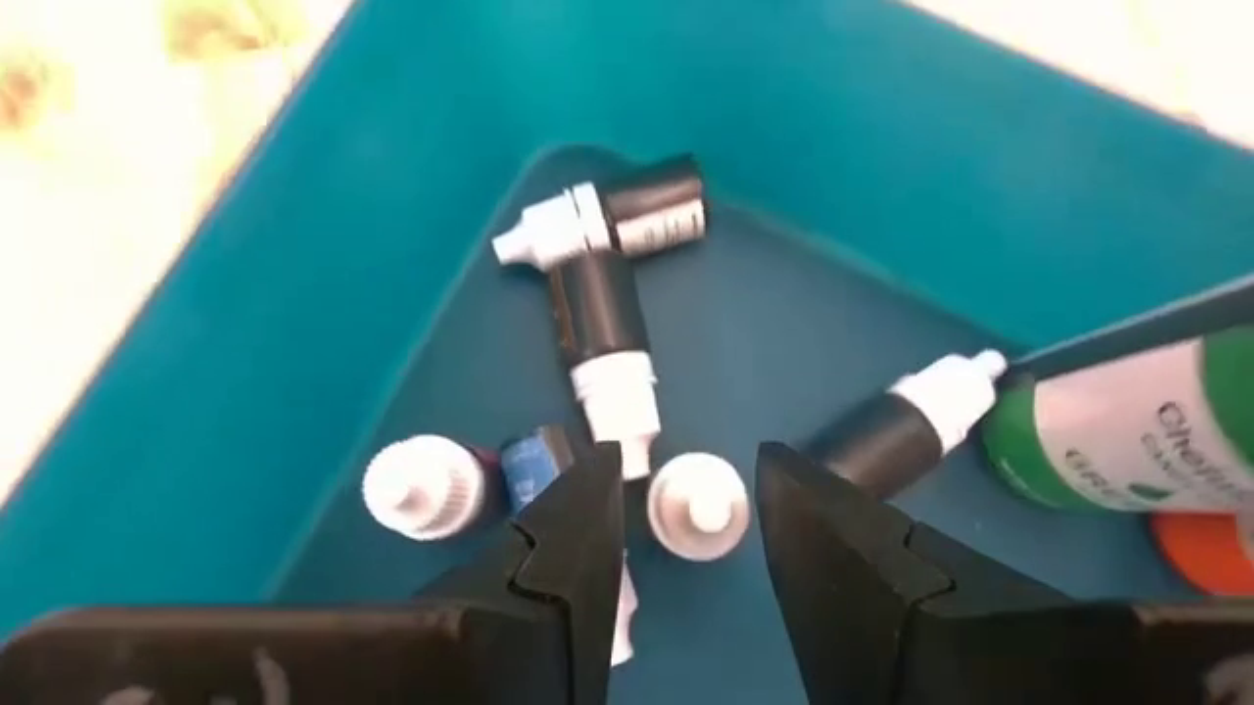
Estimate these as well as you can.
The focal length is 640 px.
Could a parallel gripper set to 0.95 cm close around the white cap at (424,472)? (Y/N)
N
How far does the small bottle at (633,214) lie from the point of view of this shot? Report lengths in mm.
approximately 139 mm
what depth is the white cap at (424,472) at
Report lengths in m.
approximately 0.102 m
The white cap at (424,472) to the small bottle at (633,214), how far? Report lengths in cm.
approximately 7.0 cm
